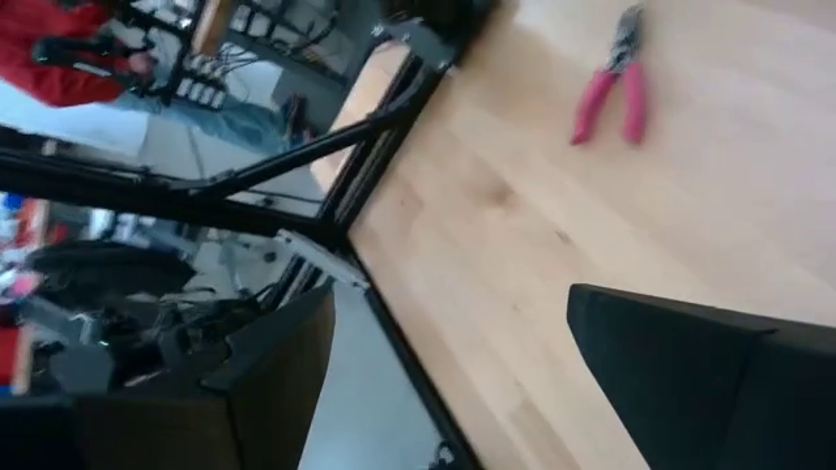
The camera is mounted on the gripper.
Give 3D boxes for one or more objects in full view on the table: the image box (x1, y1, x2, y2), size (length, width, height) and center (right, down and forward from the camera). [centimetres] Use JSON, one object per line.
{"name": "pink handled pliers", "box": [571, 5, 645, 145], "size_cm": [12.9, 5.9, 1.7], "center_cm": [18.9, -14.8, 39.5]}

